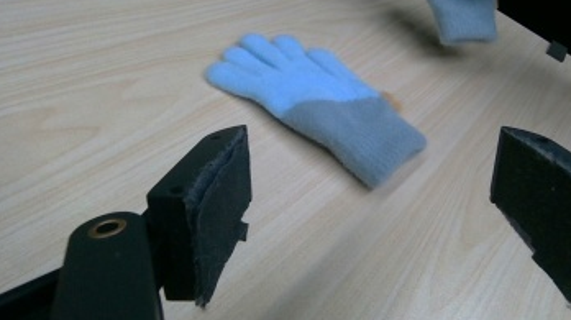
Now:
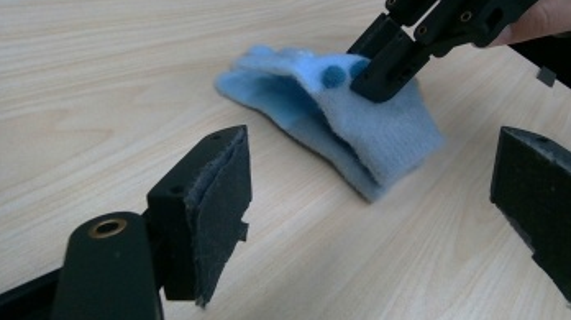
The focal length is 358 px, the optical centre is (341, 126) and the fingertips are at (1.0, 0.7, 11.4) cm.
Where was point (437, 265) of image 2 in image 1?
[442, 252]
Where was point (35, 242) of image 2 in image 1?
[20, 244]
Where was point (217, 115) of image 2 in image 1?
[208, 107]
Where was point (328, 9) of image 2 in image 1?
out of view
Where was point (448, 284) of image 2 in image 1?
[455, 272]
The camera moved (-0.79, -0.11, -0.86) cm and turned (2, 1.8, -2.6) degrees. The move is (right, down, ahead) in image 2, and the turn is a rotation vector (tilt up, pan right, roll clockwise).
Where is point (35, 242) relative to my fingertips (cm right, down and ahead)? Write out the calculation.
Match in image 1: (20, 244)
Lens distortion: small
With the camera's turn undone = (20, 244) rotated by (-2, -1.8, 2.6) degrees = (-10, 246)
Shift in x = -10 − 35 = -45 px
Pixels from centre = -10 − 341 = -351 px
Depth = (focal length × move right − pixels from centre × move ahead) / shift = (358 × (-0.79) − (-351) × (-0.86)) / (-45) = (-282.82 − 301.86) / (-45) = -584.68 / (-45) = 13.0 cm
Right of the camera ≈ -11.3 cm
Down from the camera ≈ 4.2 cm
From the fingertips = (right, down, depth) − fingertips = (-11.3, 4.2, 13.0) − (1.0, 0.7, 11.4) = (-12.3, 3.5, 1.6) cm
Would closing now pinch that exact spot? no
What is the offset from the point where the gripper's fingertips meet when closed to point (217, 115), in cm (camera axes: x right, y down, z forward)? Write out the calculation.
Match in image 1: (208, 107)
Lens distortion: small
With the camera's turn undone = (208, 107) rotated by (-2, -1.8, 2.6) degrees = (196, 113)
Shift in x = 196 − 217 = -21 px
Pixels from centre = 196 − 341 = -145 px
Depth = (focal length × move right − pixels from centre × move ahead) / shift = (358 × (-0.79) − (-145) × (-0.86)) / (-21) = (-282.82 − 124.7) / (-21) = -407.52 / (-21) = 19.4 cm
Right of the camera = (x − centre x) × depth / focal length = (217 − 341) × 19.4 / 358 = -6.7 cm
Down from the camera = (y − centre y) × depth / focal length = (115 − 126) × 19.4 / 358 = -0.6 cm
From the fingertips = (right, down, depth) − fingertips = (-6.7, -0.6, 19.4) − (1.0, 0.7, 11.4) = (-7.7, -1.3, 8.0) cm
Would closing now pinch that exact spot? no
